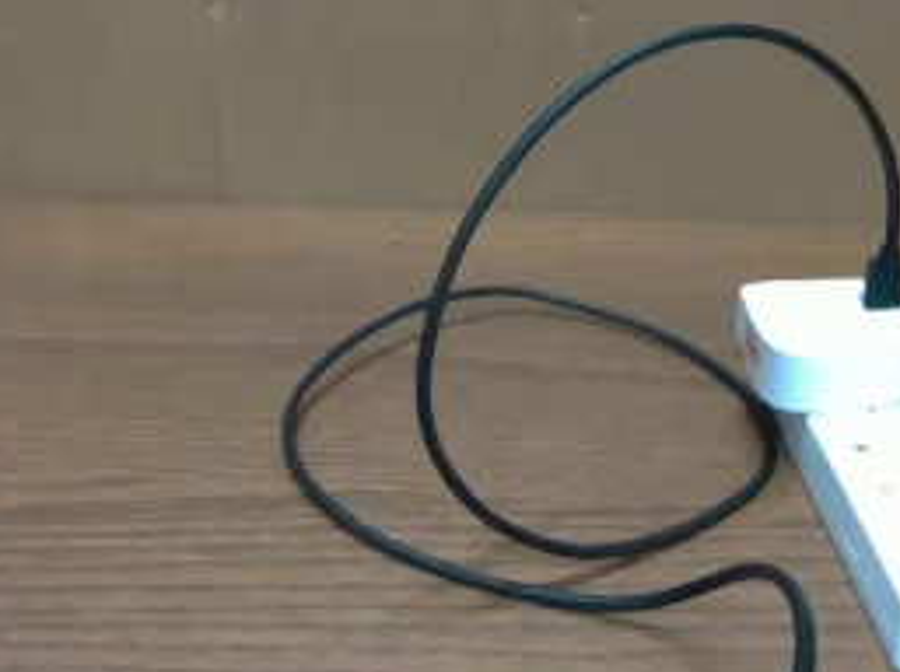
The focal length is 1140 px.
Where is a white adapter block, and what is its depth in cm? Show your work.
Location: (835, 351)
Edges: (842, 281), (842, 407)
Apparent size = 407 - 281 = 126 px
Real size ~ 4.6 cm
Depth = focal length * real size / apparent size = 1140 * 4.6 / 126 = 41.6 cm
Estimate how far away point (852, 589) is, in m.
0.361
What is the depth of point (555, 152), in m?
0.614
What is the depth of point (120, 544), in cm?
38.1
